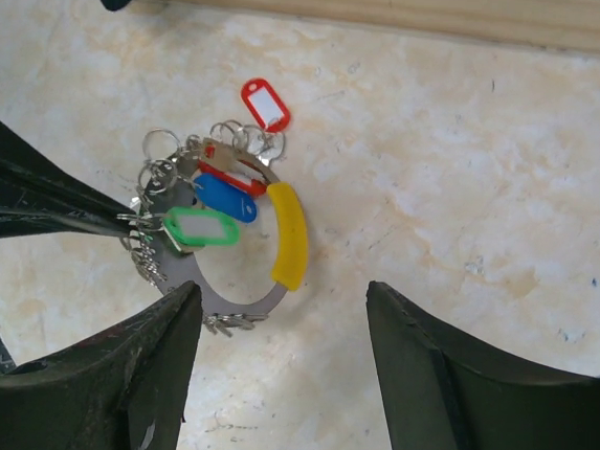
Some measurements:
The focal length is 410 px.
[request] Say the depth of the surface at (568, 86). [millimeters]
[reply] 254 mm
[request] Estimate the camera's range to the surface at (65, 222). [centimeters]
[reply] 17.3 cm
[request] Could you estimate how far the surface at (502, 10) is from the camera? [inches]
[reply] 9.5 in
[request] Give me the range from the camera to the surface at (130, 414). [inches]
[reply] 3.1 in
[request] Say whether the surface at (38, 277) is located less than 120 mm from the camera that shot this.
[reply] no
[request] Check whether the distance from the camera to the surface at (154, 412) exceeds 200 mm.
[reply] no
